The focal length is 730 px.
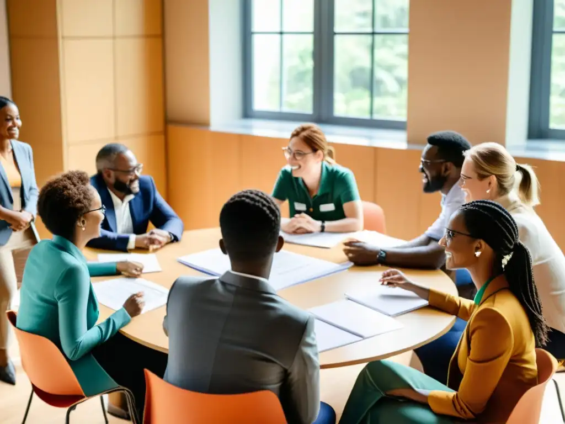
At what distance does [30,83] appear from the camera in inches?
229

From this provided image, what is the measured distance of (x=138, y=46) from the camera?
6234 mm

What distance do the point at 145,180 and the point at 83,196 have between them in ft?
4.35

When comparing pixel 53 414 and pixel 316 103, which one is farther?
pixel 316 103

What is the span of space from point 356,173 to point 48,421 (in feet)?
9.07

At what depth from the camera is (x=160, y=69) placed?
648 centimetres

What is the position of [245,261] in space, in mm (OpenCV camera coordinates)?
(-99, 135, 1969)

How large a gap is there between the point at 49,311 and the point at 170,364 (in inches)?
27.6

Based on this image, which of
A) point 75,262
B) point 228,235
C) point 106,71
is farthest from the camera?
point 106,71

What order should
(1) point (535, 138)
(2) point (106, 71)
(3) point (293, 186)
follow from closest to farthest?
(3) point (293, 186) < (1) point (535, 138) < (2) point (106, 71)

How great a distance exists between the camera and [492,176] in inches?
122

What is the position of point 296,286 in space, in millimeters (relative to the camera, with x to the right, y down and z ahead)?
(58, 306, 2990)

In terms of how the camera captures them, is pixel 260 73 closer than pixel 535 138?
No

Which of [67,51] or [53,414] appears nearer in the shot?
[53,414]

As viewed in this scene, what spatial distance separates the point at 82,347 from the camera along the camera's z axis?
8.29 feet

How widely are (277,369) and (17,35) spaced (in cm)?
474

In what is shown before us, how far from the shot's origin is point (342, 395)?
3.75 meters

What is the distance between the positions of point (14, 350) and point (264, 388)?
2.85m

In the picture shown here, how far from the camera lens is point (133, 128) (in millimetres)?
6266

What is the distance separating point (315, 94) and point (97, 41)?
1843mm

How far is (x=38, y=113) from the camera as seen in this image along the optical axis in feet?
19.1

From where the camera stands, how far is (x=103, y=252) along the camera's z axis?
3.52 metres

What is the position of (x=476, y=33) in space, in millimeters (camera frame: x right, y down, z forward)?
(1278, -1176, 4809)
